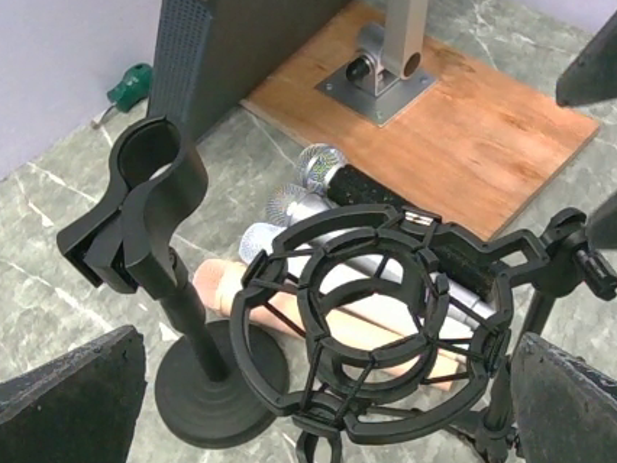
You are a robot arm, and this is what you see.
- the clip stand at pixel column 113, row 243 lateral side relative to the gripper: left
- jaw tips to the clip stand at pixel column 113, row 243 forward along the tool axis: 13 cm
